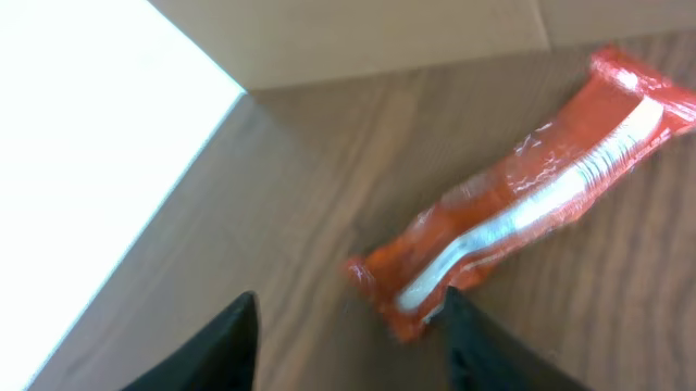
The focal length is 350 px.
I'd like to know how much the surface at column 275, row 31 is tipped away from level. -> 88 deg.
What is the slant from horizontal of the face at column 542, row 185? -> 4 deg.
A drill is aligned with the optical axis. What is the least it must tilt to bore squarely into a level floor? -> 51 deg.
